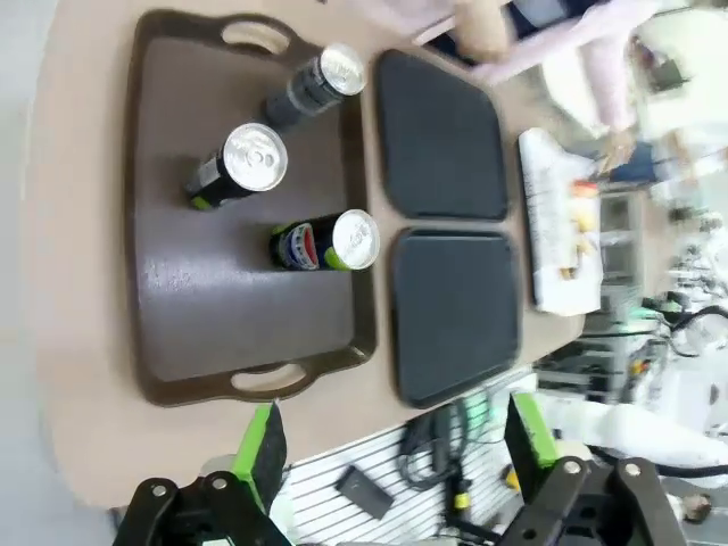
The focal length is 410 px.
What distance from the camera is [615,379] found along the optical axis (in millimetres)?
2146

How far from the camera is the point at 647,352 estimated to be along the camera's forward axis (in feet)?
6.849

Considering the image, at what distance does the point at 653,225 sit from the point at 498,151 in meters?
2.271

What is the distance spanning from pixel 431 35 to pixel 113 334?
0.663m

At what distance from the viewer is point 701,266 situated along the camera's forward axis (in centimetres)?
247.5

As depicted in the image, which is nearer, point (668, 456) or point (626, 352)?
point (668, 456)

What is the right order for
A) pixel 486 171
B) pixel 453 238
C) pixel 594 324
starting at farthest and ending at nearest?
pixel 594 324
pixel 486 171
pixel 453 238

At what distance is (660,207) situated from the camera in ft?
8.004

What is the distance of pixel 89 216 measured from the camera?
31.3cm

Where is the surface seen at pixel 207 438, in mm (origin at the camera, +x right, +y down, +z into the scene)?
(-164, 168, 390)

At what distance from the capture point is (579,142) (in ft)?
3.472

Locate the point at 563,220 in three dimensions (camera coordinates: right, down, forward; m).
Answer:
(0.464, -0.137, 0.877)

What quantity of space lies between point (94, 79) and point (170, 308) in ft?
0.788

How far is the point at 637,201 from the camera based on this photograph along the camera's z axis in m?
2.104

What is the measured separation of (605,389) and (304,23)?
2549 mm

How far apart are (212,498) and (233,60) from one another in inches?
17.11

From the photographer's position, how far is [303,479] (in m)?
0.647

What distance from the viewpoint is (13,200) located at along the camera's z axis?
26.4 cm

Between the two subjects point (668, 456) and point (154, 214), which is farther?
point (668, 456)

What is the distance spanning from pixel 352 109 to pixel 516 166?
1.443 feet

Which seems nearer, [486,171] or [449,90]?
[449,90]

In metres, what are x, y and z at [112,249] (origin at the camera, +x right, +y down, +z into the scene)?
(-0.230, -0.027, 0.329)

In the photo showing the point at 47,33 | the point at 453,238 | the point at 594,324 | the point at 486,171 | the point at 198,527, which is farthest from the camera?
the point at 594,324
